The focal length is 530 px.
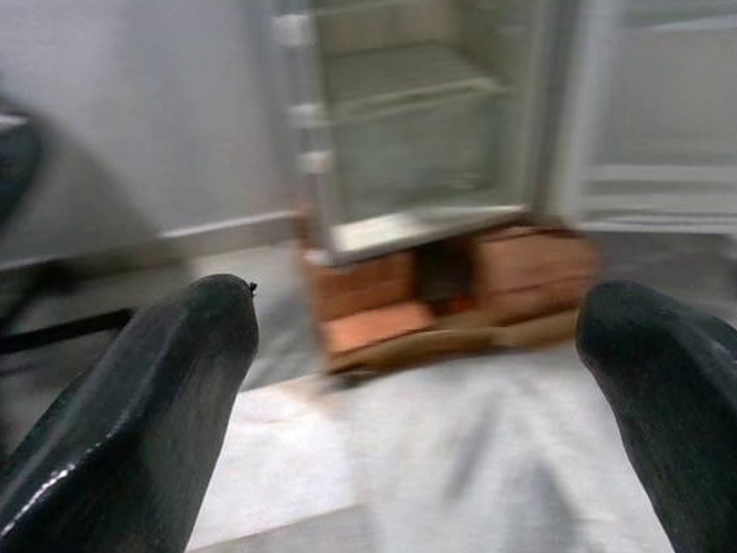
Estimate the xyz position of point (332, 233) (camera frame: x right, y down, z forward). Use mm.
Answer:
(-64, -76, 929)

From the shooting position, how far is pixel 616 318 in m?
0.088

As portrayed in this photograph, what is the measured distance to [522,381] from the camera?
1002 millimetres

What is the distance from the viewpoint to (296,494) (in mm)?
879

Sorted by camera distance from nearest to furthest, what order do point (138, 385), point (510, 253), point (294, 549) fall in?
point (138, 385), point (294, 549), point (510, 253)

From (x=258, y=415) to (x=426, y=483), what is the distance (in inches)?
13.30

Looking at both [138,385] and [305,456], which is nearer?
[138,385]

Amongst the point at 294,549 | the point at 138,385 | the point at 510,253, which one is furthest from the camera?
the point at 510,253

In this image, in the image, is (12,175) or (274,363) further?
(274,363)

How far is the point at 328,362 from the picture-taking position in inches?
40.53

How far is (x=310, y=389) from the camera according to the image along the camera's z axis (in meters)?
1.031

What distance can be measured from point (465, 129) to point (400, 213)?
7.88 inches

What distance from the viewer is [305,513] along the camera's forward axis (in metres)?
0.855

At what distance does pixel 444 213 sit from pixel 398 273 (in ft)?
0.491

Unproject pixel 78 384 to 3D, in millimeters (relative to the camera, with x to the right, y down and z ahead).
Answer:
(-35, 13, 65)

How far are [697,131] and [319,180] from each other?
612mm

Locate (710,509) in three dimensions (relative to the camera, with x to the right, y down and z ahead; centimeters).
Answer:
(4.4, 3.0, 6.6)

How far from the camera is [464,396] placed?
38.90 inches

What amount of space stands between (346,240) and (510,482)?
0.507m

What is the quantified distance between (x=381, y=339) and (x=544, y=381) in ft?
1.060

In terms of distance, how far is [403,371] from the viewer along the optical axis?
1045 mm

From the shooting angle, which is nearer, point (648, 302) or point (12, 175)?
point (648, 302)

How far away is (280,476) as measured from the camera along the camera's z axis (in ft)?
2.972
